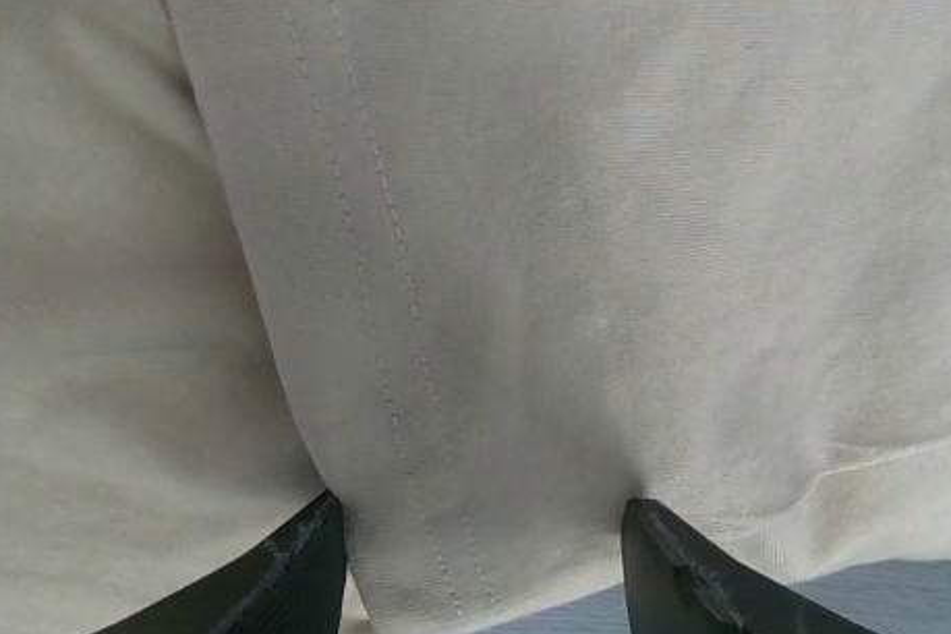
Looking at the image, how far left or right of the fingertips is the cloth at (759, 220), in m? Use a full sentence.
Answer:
The side-to-side move that centers the gripper on the cloth at (759, 220) is 0.05 m right.
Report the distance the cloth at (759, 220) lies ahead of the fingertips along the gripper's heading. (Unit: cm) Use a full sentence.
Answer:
In the pointing direction, the distance still to close between the jaws and the cloth at (759, 220) is 4 cm.
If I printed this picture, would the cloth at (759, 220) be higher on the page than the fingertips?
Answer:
Yes.
